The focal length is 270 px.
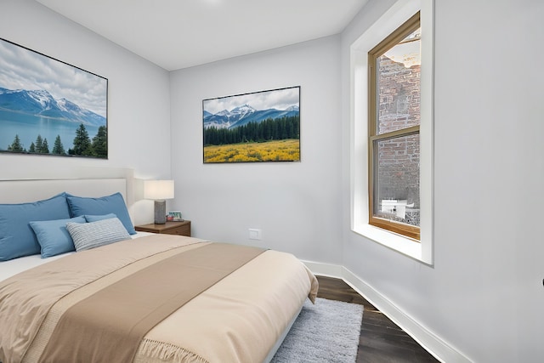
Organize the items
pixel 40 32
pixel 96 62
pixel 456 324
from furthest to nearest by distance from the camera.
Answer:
pixel 96 62
pixel 40 32
pixel 456 324

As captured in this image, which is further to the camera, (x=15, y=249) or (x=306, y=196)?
(x=306, y=196)

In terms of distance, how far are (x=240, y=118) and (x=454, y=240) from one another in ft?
9.22

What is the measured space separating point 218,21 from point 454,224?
9.10 feet

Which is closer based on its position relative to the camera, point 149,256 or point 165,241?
point 149,256

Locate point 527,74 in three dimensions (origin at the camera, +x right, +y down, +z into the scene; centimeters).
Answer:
(114, -48, 123)

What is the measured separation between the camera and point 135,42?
3.22 m

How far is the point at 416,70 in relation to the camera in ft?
7.41

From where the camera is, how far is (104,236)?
2316mm

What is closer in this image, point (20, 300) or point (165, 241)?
point (20, 300)

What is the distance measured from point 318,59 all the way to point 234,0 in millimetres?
1192

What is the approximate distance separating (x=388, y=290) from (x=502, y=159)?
1.41 m

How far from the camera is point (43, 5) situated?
8.24 ft

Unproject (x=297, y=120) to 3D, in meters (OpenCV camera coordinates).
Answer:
(0.31, -0.75, 3.35)

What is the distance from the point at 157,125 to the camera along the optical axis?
388 centimetres

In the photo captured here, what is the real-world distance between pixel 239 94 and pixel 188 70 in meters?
0.95

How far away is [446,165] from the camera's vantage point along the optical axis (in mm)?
1701

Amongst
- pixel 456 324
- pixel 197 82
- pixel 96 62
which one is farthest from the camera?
pixel 197 82

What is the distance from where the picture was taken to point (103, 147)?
3.09m

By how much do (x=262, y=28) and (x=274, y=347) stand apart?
296 centimetres

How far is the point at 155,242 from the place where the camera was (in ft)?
7.91

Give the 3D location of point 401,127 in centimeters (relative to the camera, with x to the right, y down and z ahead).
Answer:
(113, -47, 240)

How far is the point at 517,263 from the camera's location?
1.27m
